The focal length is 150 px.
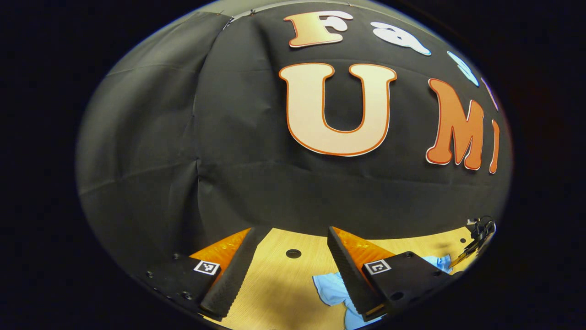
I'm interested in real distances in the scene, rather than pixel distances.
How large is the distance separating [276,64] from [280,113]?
22.5 centimetres

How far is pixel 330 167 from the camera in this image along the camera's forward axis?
422 mm

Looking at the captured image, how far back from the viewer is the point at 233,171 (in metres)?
0.49

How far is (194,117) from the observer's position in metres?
0.43

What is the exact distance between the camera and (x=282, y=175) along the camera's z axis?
495mm

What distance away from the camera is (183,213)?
16.30 inches

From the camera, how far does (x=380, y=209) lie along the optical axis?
420 mm

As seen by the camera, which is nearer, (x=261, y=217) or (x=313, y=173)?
(x=313, y=173)

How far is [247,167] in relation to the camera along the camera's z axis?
1.635 ft

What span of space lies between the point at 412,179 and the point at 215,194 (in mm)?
671

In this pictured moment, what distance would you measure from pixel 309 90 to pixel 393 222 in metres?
0.58

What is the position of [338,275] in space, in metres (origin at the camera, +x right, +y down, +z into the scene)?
(0.148, 0.364, 0.343)

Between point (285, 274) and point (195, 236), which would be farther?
point (195, 236)

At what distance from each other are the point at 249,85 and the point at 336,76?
31.2 centimetres

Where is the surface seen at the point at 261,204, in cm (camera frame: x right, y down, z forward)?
(-11.2, 13.4, 54.4)

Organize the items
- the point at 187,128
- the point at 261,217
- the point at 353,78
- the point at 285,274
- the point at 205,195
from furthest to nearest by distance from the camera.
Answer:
1. the point at 261,217
2. the point at 205,195
3. the point at 187,128
4. the point at 285,274
5. the point at 353,78

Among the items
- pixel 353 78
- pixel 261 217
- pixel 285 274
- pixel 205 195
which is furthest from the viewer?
pixel 261 217

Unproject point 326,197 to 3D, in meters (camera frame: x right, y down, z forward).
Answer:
(0.116, 0.089, 0.466)

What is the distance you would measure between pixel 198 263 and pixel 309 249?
522 millimetres

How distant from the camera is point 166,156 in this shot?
0.36 m

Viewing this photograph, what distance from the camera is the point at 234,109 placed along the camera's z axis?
454 millimetres

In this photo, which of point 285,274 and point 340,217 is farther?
point 340,217

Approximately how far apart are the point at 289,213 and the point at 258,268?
0.851 feet
